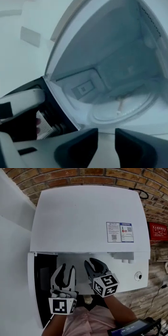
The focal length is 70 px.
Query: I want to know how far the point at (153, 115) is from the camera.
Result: The depth is 0.073 metres.
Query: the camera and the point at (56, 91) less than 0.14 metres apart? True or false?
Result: False.
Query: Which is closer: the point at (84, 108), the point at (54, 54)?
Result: The point at (54, 54), it seems.
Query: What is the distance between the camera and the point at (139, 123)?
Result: The depth is 0.084 metres.
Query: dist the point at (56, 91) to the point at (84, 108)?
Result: About 0.127 metres.
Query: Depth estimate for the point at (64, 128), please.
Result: About 0.231 metres.
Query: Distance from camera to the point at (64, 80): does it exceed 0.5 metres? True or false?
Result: False.
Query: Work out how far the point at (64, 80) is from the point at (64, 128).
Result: Somewhere around 0.177 metres.
